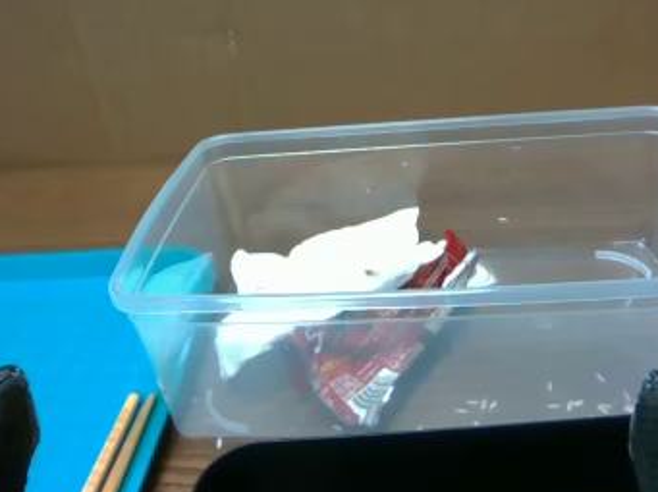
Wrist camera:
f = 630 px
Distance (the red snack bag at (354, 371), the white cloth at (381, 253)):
12.4 centimeters
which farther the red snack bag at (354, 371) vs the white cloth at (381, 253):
the white cloth
